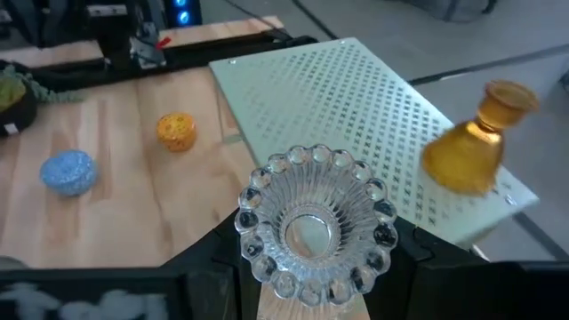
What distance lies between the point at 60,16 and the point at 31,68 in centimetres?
25.0

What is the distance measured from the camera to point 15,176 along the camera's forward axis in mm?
424

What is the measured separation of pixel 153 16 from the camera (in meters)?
1.425

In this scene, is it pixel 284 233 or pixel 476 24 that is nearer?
pixel 284 233

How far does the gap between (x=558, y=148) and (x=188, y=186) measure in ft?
7.487

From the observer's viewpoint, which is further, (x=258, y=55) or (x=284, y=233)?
(x=258, y=55)

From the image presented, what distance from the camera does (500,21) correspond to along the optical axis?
9.500ft

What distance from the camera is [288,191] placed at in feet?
0.301

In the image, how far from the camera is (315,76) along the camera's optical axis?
375 millimetres

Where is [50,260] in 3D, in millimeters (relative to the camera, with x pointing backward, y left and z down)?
(-349, 285, 125)

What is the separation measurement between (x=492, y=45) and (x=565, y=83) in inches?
24.99

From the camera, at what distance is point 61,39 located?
1.142ft

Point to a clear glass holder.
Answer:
(316, 223)

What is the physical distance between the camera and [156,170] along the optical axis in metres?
0.448

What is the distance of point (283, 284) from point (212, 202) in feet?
1.167

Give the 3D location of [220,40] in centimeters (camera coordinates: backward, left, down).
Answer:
(-67.1, 14.6, -27.7)

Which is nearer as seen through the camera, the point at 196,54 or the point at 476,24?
the point at 196,54

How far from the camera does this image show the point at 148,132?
1.637 ft
